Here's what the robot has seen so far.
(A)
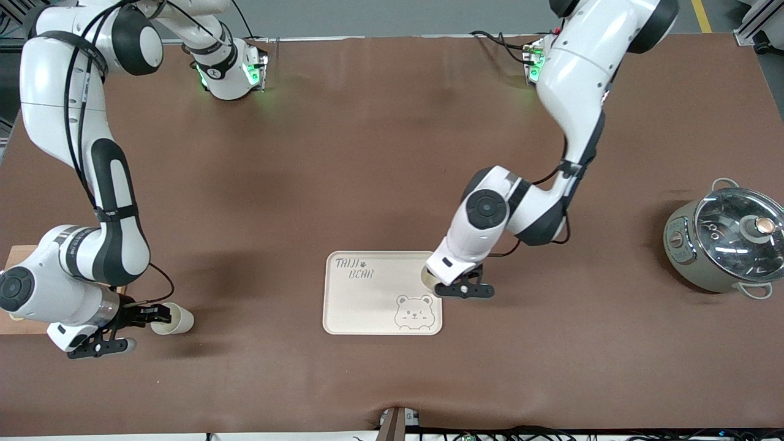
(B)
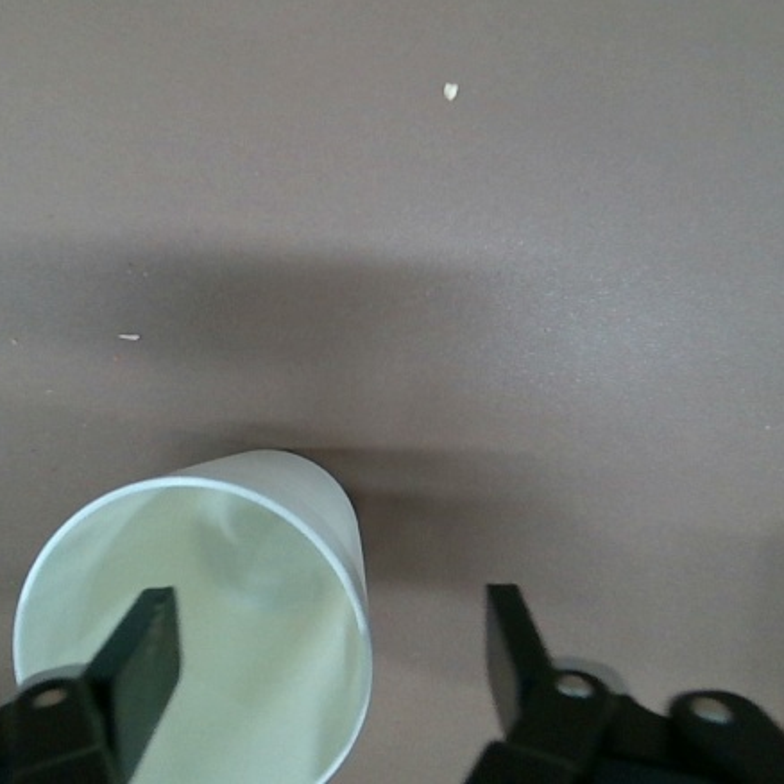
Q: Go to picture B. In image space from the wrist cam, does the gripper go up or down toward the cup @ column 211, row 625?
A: Down.
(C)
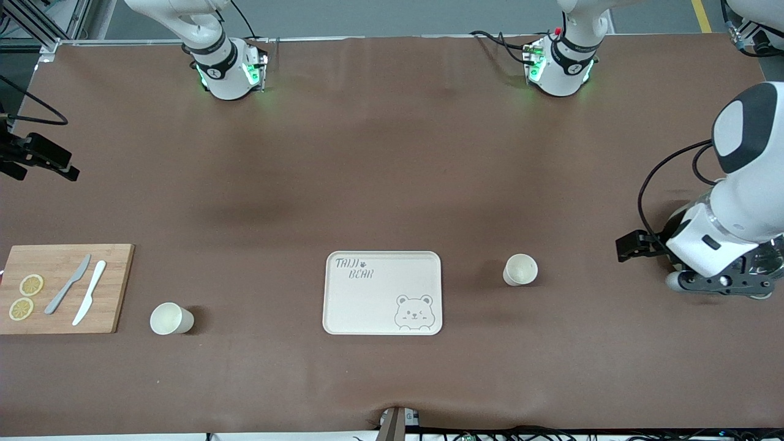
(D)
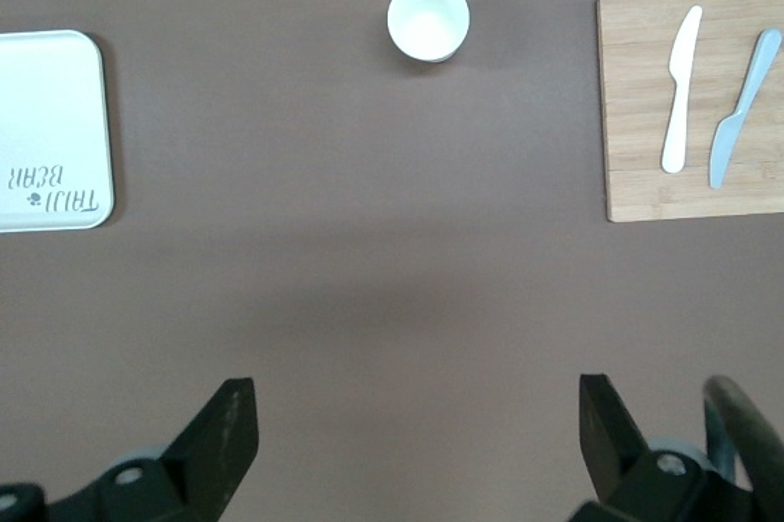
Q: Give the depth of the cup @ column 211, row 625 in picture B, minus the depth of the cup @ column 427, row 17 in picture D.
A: -345 mm.
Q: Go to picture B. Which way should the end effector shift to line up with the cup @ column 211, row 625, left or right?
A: Left.
